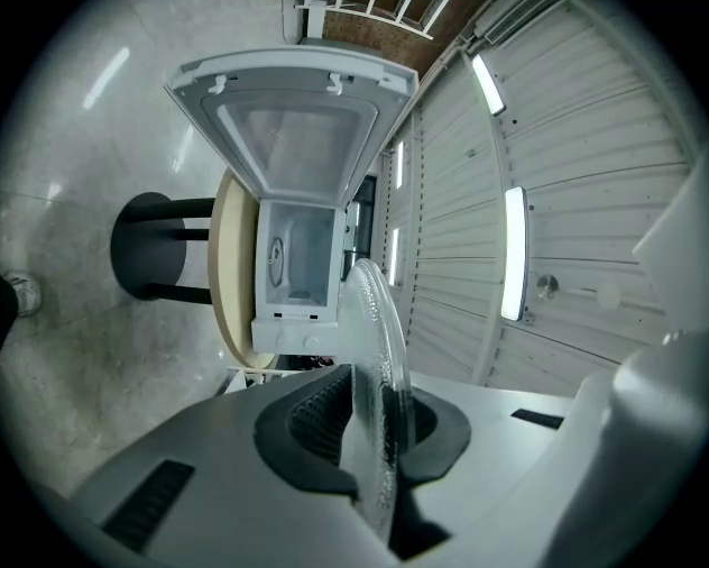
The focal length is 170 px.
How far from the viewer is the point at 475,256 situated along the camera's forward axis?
6.397 ft

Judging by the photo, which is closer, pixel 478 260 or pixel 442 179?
pixel 478 260

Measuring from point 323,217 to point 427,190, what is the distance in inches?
134.11

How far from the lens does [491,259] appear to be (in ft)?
5.555

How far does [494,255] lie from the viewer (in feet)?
5.451

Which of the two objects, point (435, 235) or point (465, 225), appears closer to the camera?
point (465, 225)

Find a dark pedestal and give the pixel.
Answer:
(149, 244)

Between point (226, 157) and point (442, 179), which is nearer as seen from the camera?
point (226, 157)

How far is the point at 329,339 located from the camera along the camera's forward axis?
0.467 m

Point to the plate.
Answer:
[378, 367]

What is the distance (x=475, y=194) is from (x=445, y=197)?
65.2 centimetres

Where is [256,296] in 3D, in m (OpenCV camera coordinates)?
(-0.266, 0.035, 0.424)

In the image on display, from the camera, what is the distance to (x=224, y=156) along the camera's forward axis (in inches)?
7.56

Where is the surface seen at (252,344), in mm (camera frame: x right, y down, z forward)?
(-277, 164, 410)

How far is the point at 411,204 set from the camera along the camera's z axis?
326.8cm

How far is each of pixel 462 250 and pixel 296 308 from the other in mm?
2476

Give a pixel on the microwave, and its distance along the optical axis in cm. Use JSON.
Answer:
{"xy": [297, 260], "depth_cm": 45.6}

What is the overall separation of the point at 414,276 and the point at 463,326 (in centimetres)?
152.6

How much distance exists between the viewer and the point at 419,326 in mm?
3081

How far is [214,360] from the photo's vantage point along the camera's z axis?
1.299m
